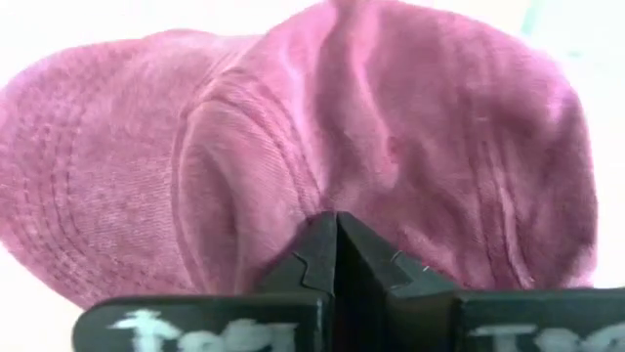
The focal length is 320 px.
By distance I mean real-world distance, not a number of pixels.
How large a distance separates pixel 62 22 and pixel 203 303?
21.2cm

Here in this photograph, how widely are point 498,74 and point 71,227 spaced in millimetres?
157

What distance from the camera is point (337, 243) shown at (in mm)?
89

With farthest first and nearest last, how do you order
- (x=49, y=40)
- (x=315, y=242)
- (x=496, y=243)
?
(x=49, y=40) → (x=496, y=243) → (x=315, y=242)

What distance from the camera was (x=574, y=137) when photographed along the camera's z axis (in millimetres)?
101

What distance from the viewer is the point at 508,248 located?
10.2 cm

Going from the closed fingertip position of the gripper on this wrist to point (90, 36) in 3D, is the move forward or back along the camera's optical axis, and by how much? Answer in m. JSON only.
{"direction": "forward", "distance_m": 0.068}

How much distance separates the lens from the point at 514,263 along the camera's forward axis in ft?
0.332

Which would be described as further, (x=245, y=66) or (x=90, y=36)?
(x=90, y=36)

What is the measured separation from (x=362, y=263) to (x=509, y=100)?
7.7 cm

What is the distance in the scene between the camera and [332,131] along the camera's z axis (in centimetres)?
10.5

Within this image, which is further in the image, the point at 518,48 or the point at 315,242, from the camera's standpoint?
the point at 518,48

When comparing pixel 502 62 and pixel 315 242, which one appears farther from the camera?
pixel 502 62

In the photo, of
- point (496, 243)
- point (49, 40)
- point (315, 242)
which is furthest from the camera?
point (49, 40)

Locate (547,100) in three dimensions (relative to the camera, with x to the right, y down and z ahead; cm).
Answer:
(7.7, -2.5, 10.2)

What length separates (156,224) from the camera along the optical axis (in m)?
0.109

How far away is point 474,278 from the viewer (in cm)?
10.3

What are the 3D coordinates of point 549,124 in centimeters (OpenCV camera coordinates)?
(7.7, -1.7, 10.3)

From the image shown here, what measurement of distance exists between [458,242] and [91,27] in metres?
0.214

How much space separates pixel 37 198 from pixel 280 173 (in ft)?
0.293

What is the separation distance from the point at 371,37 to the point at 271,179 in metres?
0.062

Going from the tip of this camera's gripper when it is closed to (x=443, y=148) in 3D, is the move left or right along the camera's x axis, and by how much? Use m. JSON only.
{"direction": "right", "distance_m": 0.034}

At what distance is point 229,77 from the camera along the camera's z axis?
100 mm

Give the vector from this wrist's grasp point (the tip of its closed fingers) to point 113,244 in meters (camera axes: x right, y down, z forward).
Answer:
(-0.080, 0.005, 0.002)

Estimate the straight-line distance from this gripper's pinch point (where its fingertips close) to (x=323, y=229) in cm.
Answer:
2.1

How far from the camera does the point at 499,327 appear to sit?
35 millimetres

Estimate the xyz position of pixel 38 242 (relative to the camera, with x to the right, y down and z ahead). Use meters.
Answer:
(-0.095, 0.023, 0.110)
